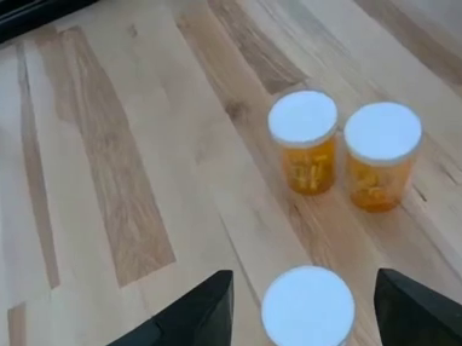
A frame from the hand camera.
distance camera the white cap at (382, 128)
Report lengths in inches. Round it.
9in
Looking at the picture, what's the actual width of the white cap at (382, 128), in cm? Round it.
4cm
